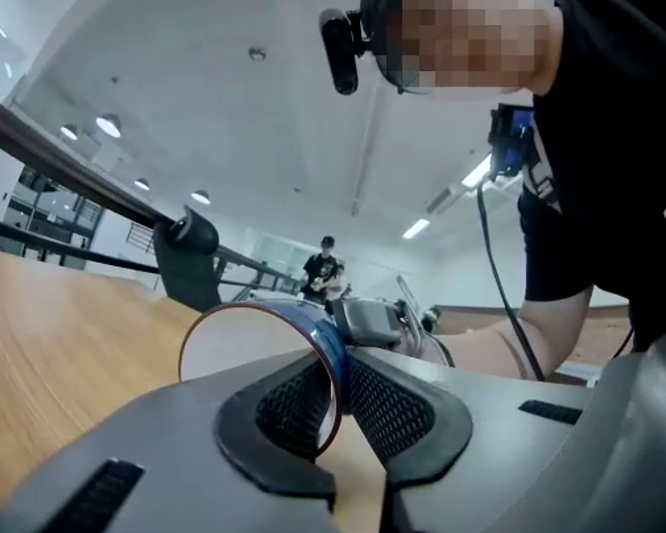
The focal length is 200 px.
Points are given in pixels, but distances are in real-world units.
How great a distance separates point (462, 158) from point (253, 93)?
3.473m

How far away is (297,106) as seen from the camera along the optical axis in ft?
8.240

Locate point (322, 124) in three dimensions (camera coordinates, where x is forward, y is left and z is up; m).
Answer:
(2.807, 0.173, 2.336)

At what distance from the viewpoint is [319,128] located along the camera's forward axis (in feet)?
9.524

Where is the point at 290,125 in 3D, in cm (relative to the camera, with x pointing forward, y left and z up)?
(296.6, 74.7, 246.7)

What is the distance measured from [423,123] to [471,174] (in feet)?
3.171

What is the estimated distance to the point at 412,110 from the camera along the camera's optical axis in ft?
6.791

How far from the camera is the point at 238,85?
7.228 ft

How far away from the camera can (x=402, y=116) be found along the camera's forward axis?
7.268 feet

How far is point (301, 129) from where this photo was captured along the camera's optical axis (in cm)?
301.4

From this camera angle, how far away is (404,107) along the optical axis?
2.072 meters

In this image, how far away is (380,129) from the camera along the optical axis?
2.573m

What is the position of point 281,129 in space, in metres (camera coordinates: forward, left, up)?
(3.095, 0.949, 2.495)

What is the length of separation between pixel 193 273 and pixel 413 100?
115.18 inches

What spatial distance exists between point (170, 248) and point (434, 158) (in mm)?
3552

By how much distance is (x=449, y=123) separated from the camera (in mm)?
2046
